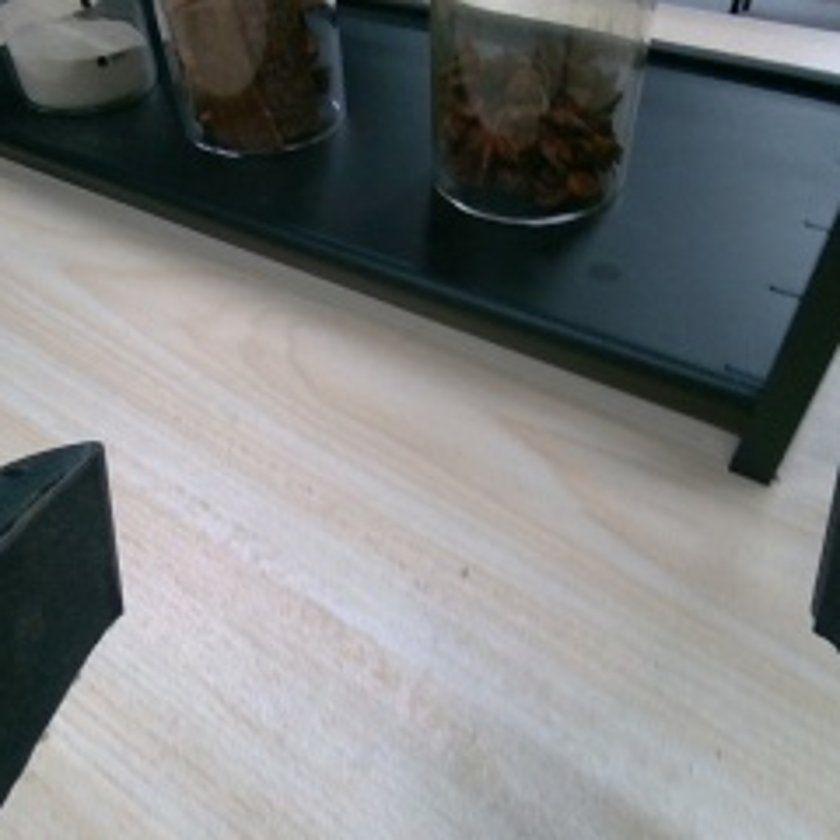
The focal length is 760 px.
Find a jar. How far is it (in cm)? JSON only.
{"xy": [537, 61], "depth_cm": 20.9}
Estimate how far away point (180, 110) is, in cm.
29.2
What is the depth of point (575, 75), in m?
0.211
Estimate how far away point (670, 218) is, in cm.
23.9
